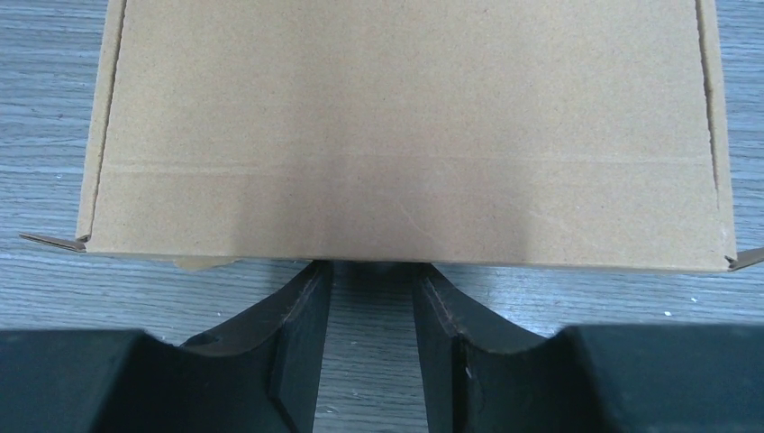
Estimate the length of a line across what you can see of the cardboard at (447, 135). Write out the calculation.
Real size ≈ 19.9 cm
Edge pixels: (90, 135), (726, 135)
Size in the image = 726 − 90 = 636 px
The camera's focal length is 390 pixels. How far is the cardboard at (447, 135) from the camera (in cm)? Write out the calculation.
Depth = focal length × real size / size in the image = 390 × 19.9 / 636 = 12.2 cm
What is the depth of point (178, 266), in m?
0.153
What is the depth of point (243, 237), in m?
0.118
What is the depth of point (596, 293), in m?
0.150
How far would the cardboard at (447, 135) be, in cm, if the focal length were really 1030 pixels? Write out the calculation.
Depth = focal length × real size / size in the image = 1030 × 19.9 / 636 = 32.2 cm
